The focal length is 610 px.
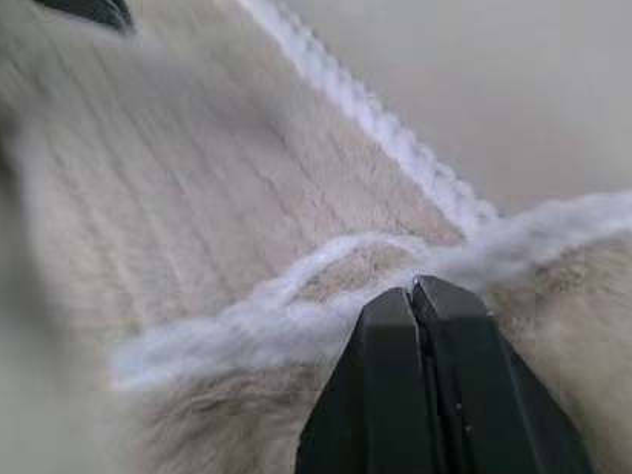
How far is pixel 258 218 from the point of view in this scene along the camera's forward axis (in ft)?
0.404

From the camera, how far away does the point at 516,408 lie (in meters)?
0.061

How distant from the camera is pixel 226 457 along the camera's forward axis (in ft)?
0.276

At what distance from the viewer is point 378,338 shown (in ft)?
0.239

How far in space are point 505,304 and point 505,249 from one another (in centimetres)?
1.3

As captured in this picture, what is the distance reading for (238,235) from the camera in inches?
4.73

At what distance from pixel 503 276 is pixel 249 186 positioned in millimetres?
59

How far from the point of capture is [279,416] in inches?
3.48

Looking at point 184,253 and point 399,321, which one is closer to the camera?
point 399,321

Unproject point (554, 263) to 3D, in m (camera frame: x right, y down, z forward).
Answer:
(0.039, 0.004, 0.098)

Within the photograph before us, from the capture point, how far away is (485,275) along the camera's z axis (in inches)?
3.83

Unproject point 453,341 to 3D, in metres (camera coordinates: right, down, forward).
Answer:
(0.016, 0.012, 0.070)

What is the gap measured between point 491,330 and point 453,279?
0.090ft

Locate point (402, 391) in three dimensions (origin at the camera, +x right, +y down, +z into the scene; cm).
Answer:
(1.0, 1.7, 6.5)

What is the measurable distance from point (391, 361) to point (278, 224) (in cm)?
5.7

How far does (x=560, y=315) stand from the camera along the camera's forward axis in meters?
0.091

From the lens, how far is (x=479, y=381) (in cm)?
6.4

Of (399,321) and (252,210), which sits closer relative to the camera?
(399,321)

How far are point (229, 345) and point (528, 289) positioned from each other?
0.157 ft

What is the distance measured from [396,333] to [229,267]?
4.8 centimetres
